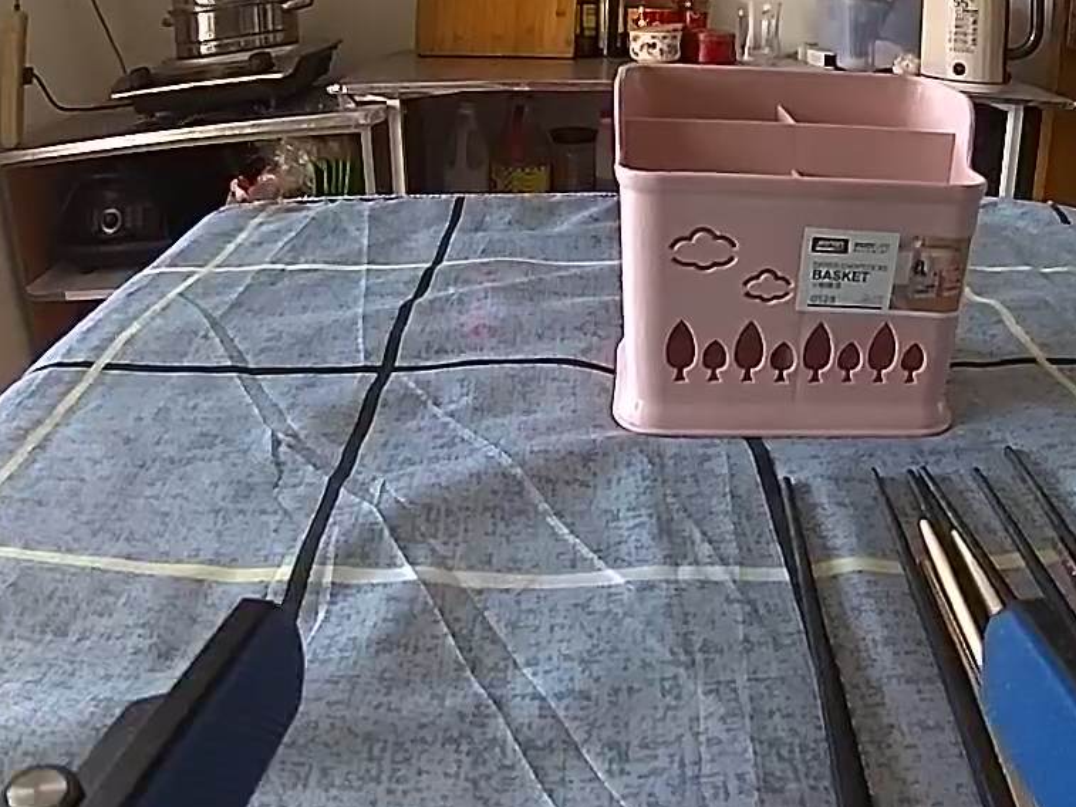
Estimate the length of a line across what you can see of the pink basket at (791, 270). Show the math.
Physical size: about 13.9 cm
Opposite edges: (621, 249), (970, 251)
Size in the image = sqrt((970 - 621)^2 + (251 - 249)^2) = 349 px
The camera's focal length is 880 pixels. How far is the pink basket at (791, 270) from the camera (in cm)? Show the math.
Depth = focal length * physical size / size in the image = 880 * 13.9 / 349 = 35.0 cm
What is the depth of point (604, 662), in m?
0.24
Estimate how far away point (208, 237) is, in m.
0.60
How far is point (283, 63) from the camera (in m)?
1.24
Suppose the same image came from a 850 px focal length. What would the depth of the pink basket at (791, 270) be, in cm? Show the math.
Depth = focal length * physical size / size in the image = 850 * 13.9 / 349 = 33.9 cm
